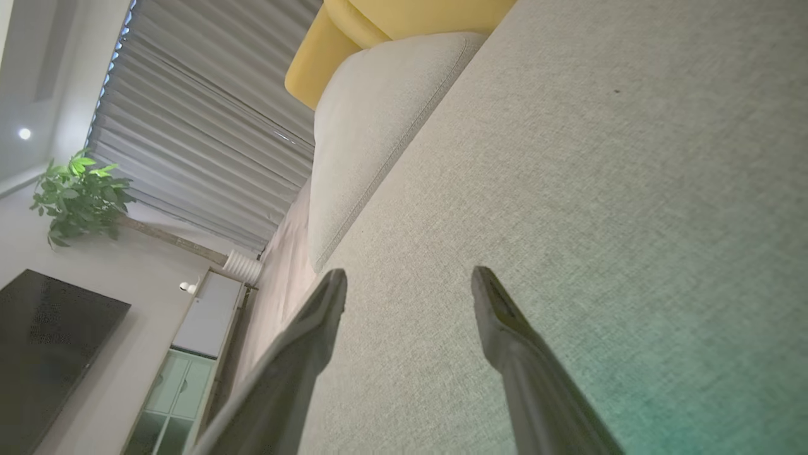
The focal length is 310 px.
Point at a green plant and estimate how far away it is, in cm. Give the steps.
Position in the image: (79, 192)
Opposite edges: (68, 162), (95, 235)
Size in pixels = √((95 - 68)² + (235 - 162)²) = 78 px
Physical size ≈ 64.8 cm
Depth = focal length · physical size / size in pixels = 310 · 64.8 / 78 = 257.5 cm
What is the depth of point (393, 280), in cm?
23.8
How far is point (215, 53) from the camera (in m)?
2.853
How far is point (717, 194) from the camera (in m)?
0.105
